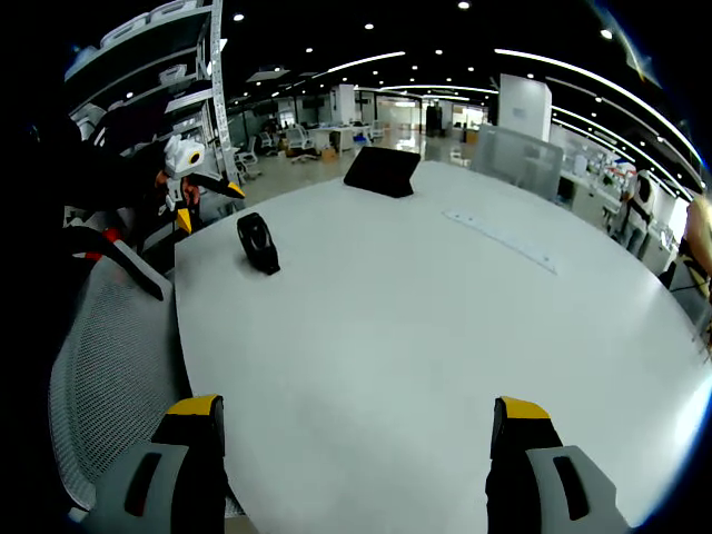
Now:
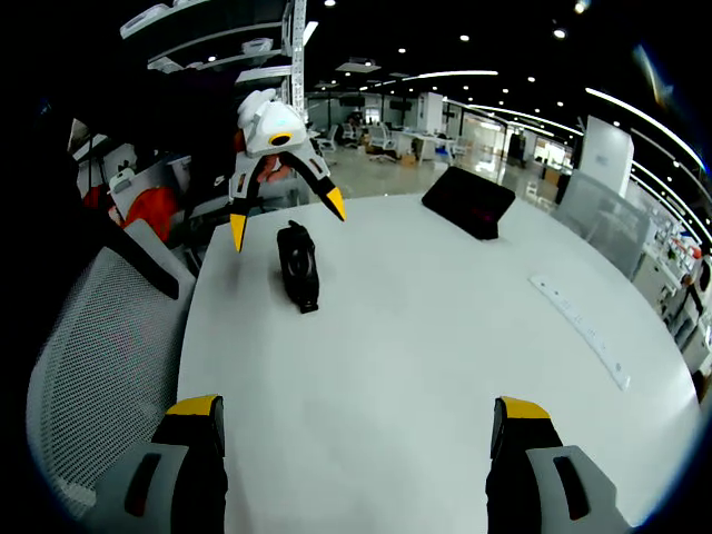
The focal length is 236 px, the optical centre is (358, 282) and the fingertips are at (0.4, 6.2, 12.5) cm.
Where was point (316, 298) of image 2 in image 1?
[277, 262]
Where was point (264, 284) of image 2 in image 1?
[233, 267]
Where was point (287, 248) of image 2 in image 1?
[247, 228]
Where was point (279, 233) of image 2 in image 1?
[238, 221]
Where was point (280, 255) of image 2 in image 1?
[241, 238]
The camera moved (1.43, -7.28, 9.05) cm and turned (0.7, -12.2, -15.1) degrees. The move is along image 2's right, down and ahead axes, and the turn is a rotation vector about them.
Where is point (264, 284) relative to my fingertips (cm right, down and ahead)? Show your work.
In image 1: (233, 267)
Lens distortion: too large to triangulate
Depth by eye ~ 33.4 cm
Right of the camera ~ -14.1 cm
Down from the camera ~ 0.2 cm
Offset = (right, down, depth) - fingertips = (-14.1, 0.2, 33.4) - (0.4, 6.2, 12.5) = (-14.5, -6.0, 20.9) cm
Is that point where the fingertips would close? no
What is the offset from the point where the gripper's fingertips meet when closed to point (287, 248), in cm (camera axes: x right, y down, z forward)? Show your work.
In image 1: (247, 228)
Lens distortion: too large to triangulate
Depth by eye ~ 30.1 cm
Right of the camera ~ -9.4 cm
Down from the camera ~ -4.6 cm
Offset = (right, down, depth) - fingertips = (-9.4, -4.6, 30.1) - (0.4, 6.2, 12.5) = (-9.8, -10.8, 17.6) cm
Is that point where the fingertips would close? no
